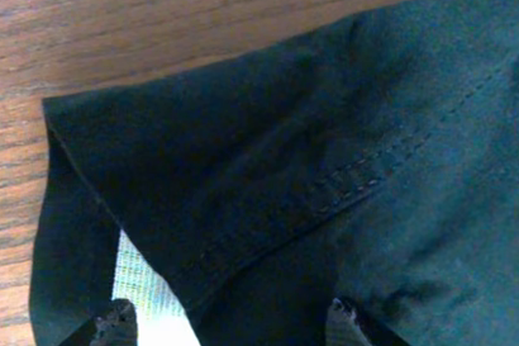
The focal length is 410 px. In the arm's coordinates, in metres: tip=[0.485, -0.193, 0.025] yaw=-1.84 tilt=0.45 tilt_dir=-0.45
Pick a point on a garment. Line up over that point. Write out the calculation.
Garment: at (384, 165)
Spot straight below the gripper: (228, 310)
Gap right in the image ≈ 0.042 m
Gap up in the image ≈ 0.035 m
Image right, in the arm's axes = (cos(yaw), sin(yaw)) = (cos(-1.84), sin(-1.84)) = (-0.266, -0.964)
Image up, in the arm's axes = (-sin(yaw), cos(yaw)) = (0.964, -0.266)
Move = gap right × image right + gap up × image up = 0.042 × (-0.266, -0.964) + 0.035 × (0.964, -0.266) = (0.023, -0.050) m
Goal = tip + move = (0.485, -0.193) + (0.023, -0.050) = (0.508, -0.243) m
Length of the move = √(0.023² + (-0.050)²) = 0.055 m
Already lined up (within 0.02 m)? 0.055 ≥ 0.02, so no
